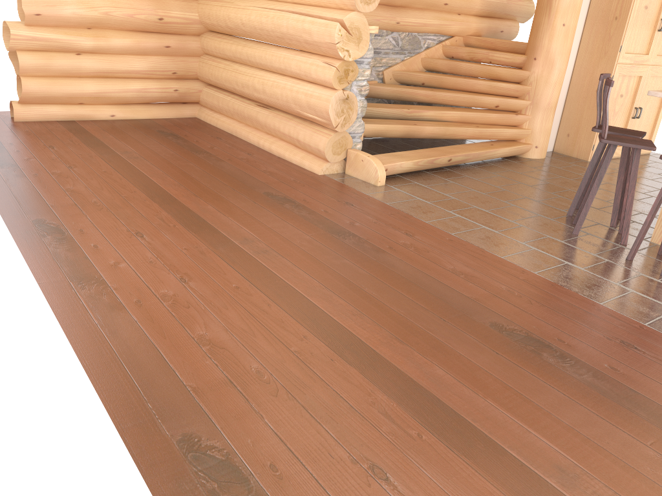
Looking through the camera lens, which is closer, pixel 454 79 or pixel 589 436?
pixel 589 436

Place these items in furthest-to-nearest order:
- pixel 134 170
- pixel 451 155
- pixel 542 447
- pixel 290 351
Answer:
pixel 451 155, pixel 134 170, pixel 290 351, pixel 542 447

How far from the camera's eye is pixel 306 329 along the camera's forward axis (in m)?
3.16

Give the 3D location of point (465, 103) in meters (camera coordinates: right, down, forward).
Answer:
(1.79, -1.92, 7.60)

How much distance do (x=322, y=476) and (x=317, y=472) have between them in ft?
0.09

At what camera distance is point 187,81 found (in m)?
8.04

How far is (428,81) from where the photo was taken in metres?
7.75

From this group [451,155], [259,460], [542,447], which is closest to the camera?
[259,460]

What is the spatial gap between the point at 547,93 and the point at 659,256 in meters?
3.52

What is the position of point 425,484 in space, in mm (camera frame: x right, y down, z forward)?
(363, 905, 2195)

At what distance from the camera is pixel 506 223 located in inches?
204

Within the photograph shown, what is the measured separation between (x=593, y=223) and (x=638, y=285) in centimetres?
139

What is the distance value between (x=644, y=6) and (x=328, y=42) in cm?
467

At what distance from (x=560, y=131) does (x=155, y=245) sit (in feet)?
21.3

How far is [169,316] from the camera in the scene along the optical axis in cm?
315

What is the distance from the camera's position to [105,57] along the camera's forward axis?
7.27 m

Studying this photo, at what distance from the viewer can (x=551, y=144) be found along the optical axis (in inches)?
330

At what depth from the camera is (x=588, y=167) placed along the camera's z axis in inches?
212

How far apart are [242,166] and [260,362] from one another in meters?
3.60

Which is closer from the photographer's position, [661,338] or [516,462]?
[516,462]

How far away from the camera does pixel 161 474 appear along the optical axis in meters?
2.11

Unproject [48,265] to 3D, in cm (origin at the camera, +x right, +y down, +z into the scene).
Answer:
(-175, 11, 356)

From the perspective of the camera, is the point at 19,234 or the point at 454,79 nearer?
the point at 19,234
